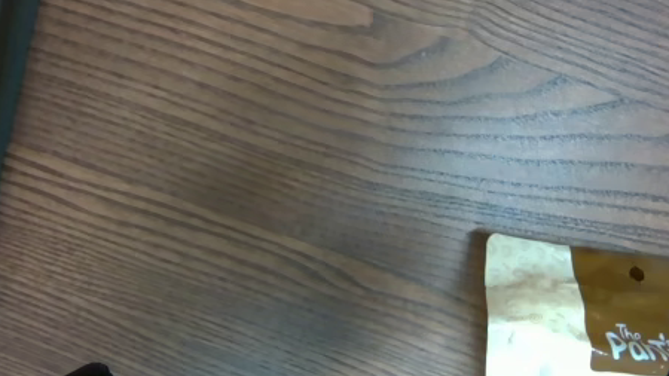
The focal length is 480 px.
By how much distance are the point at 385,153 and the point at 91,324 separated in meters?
0.186

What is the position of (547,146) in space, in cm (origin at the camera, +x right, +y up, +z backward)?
(11.0, 2.2, -24.3)

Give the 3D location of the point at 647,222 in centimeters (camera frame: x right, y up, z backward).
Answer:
(16.5, -1.8, -23.9)

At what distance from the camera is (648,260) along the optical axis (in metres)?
0.240

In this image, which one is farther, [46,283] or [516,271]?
[46,283]

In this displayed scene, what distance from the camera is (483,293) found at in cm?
25.0

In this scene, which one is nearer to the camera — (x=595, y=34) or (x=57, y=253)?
(x=595, y=34)

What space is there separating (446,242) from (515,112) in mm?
76

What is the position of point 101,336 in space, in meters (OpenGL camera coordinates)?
(-0.128, -0.082, -0.271)

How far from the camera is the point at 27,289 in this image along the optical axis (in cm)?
27.4

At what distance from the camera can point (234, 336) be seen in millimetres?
264

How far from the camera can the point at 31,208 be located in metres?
0.271

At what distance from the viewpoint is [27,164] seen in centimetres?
27.0

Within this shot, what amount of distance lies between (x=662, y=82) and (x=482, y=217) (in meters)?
0.114

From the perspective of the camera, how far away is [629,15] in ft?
0.774

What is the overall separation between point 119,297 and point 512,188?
21.9cm

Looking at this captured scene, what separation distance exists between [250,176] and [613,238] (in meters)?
0.194

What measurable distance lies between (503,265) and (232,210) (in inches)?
5.72

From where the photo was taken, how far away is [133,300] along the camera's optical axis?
26.8 centimetres

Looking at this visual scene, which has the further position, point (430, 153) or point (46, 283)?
point (46, 283)

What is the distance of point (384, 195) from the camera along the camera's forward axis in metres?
0.252
